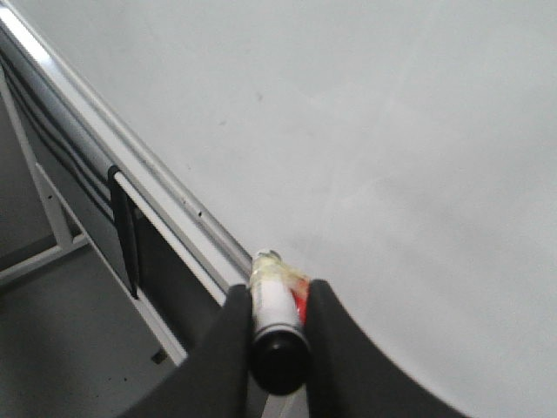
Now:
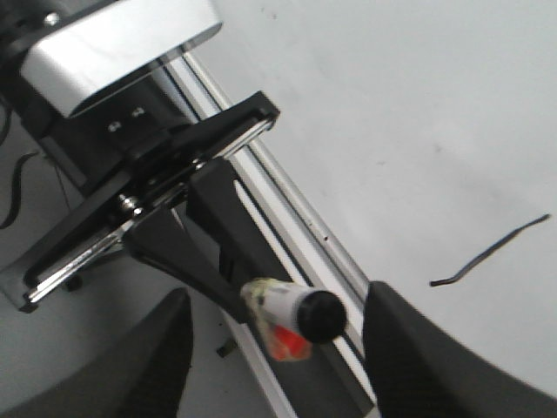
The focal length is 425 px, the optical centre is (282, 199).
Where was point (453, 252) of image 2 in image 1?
[295, 199]
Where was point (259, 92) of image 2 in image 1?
moved
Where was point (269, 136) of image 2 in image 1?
[131, 117]
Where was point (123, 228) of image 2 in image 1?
moved
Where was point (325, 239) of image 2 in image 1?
[200, 214]
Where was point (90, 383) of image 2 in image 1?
on the gripper
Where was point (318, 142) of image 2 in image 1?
[170, 113]
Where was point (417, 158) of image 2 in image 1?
[247, 111]
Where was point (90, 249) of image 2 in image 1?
moved
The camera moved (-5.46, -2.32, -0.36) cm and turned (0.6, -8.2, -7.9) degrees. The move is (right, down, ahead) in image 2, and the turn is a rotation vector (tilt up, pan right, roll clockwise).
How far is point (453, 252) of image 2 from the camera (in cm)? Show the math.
Same point in image 1: (295, 199)
Lens distortion: small
Without the rotation = (295, 199) rotated by (-0.6, 8.2, 7.9) degrees = (356, 210)
Shift in x = 356 - 453 = -97 px
Pixels from centre = 356 - 282 = 74 px
Depth = (focal length * move right - pixels from centre * move ahead) / shift = (425 * (-5.46) - 74 * (-0.36)) / (-97) = (-2320.5 - (-26.64)) / (-97) = -2293.86 / (-97) = 23.6 cm
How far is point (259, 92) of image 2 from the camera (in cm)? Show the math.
Same point in image 1: it moved, so can't triangulate
Depth: about 23.8 cm
